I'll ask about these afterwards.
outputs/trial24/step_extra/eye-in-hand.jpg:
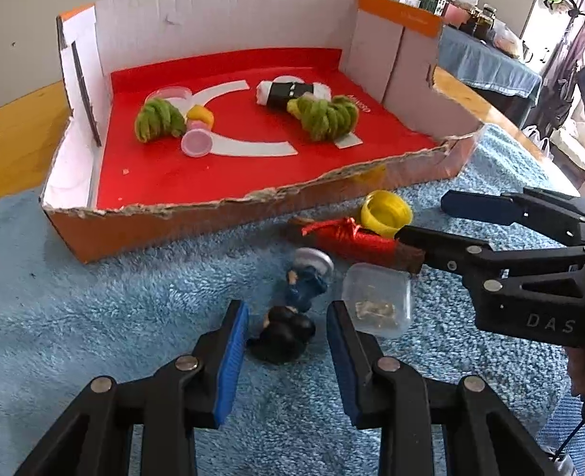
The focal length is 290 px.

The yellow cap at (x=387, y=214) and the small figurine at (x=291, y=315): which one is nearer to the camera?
The small figurine, I think.

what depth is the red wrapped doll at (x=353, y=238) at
Around 5.6 inches.

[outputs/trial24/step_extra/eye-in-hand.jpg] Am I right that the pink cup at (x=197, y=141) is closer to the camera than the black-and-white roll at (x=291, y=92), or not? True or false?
True

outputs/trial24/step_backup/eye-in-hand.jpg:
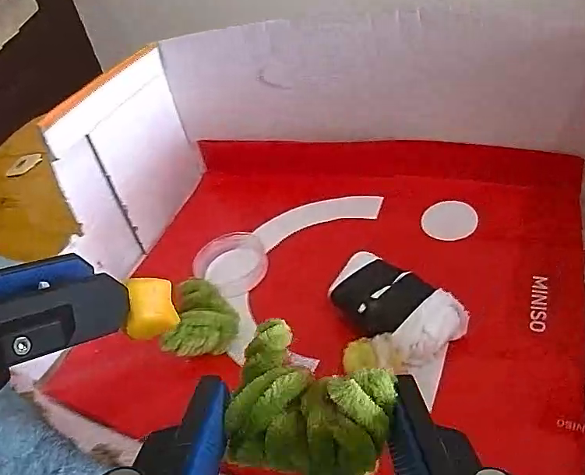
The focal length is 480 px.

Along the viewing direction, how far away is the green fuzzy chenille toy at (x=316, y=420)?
About 3.9 inches from the camera.

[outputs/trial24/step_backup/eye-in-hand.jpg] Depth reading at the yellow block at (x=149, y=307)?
Around 6.0 inches.

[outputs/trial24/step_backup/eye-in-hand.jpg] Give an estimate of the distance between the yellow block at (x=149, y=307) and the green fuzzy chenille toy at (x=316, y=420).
roughly 3.0 inches

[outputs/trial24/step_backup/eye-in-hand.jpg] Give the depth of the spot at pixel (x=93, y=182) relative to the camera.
Looks like 10.4 inches.

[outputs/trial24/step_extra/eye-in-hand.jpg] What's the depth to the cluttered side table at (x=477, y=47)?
The depth is 29.7 inches.

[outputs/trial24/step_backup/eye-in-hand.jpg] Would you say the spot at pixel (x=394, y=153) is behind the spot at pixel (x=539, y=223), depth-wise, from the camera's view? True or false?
True

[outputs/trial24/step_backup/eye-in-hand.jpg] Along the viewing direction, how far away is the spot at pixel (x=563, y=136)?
Its depth is about 9.1 inches.

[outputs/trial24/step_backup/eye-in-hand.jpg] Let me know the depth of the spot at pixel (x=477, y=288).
Estimated at 8.8 inches.

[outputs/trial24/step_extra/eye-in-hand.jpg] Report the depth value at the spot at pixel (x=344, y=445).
The spot at pixel (x=344, y=445) sits about 3.9 inches away.

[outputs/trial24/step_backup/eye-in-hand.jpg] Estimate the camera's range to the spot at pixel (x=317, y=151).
It's roughly 12.0 inches from the lens.

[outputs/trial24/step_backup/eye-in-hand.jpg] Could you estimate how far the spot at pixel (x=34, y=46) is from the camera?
The depth is 51.7 inches.

